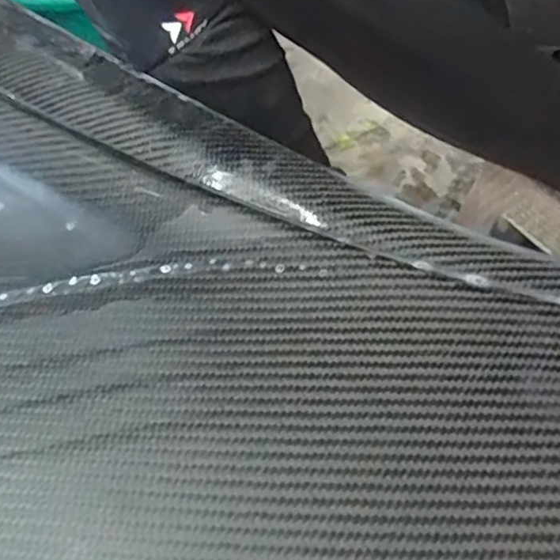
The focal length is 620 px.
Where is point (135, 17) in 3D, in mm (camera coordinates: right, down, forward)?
(-89, -162, 381)

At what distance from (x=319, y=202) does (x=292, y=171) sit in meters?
0.028

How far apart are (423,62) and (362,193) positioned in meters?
0.112

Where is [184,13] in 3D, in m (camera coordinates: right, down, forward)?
(-0.060, -0.165, 0.386)

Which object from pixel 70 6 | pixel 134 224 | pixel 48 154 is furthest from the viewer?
pixel 70 6

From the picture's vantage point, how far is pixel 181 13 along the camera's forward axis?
385mm

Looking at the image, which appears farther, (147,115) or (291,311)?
(147,115)

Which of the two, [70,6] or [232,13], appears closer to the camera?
[232,13]

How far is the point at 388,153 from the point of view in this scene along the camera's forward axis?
815mm

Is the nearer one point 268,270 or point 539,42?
point 268,270

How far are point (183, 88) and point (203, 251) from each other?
156 mm

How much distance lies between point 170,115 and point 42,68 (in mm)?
117

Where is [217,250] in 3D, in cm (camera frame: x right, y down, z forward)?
(-3.1, -1.4, 29.7)

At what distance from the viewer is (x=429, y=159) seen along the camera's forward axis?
800 mm

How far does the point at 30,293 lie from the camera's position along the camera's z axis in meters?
0.284

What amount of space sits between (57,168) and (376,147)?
1.814ft

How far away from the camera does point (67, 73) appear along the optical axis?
41.1 cm

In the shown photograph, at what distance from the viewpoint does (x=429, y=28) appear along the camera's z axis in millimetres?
380

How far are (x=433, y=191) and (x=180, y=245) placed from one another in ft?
1.758

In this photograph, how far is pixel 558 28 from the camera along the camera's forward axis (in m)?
0.320

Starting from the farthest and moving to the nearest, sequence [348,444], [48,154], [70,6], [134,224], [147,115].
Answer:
[70,6]
[147,115]
[48,154]
[134,224]
[348,444]

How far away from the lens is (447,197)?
763 mm

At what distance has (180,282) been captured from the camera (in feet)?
0.933
